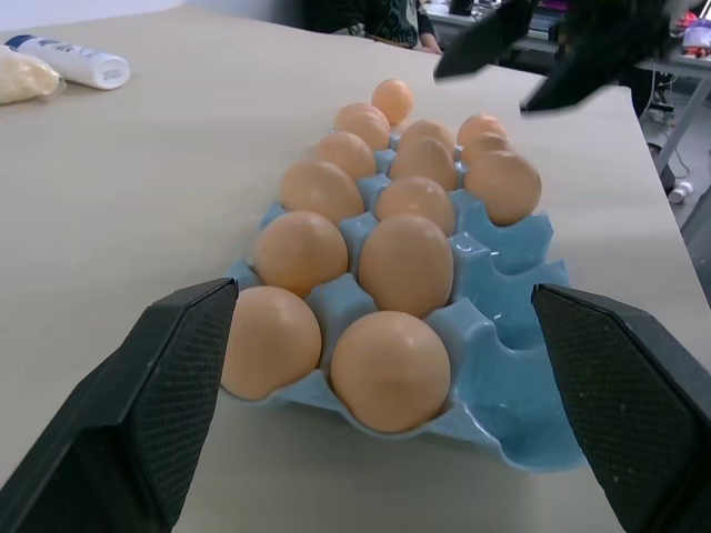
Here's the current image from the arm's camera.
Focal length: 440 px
[request] Please tell me whether pixel (430, 164) or pixel (19, 102) is farther from the camera.
[reply] Pixel (19, 102)
[request] Which is farther away in this picture, pixel (427, 203) or pixel (472, 363)?
[reply] Pixel (427, 203)
[request] What's the additional depth of pixel (502, 390) compared with pixel (411, 337) (centimetres)?
[reply] 2.2 cm
[request] Estimate how far from the lens pixel (333, 210) is. (in centimetres)
[reply] 18.5 cm
[request] distance pixel (427, 203) and pixel (411, 337)
(in centimetres)
[reply] 7.3 cm
[request] Tell me how far it is between pixel (502, 390) and pixel (430, 164). (in centimetres)
[reply] 11.8 cm
